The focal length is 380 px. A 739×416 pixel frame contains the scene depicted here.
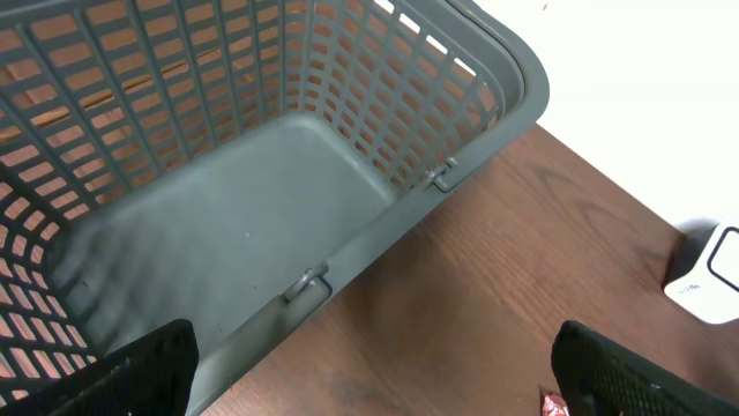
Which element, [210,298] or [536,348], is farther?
[536,348]

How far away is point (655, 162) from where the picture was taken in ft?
1.918

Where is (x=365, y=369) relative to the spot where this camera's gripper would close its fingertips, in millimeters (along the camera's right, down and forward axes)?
(-7, 146, 323)

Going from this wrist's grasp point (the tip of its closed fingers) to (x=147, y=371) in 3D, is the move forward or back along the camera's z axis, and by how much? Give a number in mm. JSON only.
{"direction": "back", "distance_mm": 18}

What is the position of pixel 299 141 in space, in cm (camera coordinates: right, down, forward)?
(-9.9, -9.1, 51.3)

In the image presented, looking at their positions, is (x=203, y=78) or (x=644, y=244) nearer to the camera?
(x=203, y=78)

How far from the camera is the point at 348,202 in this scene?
0.485 metres

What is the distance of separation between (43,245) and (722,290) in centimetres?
81.1

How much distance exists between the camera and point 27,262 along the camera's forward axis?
34.6 cm

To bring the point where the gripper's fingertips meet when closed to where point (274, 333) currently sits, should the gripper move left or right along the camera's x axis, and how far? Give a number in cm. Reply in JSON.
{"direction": "left", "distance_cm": 4.3}

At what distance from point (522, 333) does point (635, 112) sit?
0.377 metres

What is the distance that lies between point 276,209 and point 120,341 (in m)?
0.207

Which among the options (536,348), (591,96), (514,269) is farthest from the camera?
(591,96)

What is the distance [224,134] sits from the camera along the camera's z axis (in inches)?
18.21

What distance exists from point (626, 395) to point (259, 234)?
1.363 feet

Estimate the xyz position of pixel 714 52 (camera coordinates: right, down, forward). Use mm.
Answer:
(429, -195, 466)

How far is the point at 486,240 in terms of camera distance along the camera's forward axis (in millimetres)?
533

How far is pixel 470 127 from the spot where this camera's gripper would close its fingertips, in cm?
29.6

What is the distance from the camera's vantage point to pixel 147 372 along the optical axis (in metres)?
0.077

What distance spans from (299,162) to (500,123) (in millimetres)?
308

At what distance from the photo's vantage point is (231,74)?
402 millimetres

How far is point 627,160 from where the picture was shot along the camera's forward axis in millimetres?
609

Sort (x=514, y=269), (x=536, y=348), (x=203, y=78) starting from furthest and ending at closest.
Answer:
1. (x=514, y=269)
2. (x=536, y=348)
3. (x=203, y=78)

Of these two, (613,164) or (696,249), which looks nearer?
(696,249)

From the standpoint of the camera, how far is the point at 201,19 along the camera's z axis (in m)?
0.336

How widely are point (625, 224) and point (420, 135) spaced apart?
1.372ft

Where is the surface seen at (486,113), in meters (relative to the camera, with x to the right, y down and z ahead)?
(0.101, -0.084, 0.331)
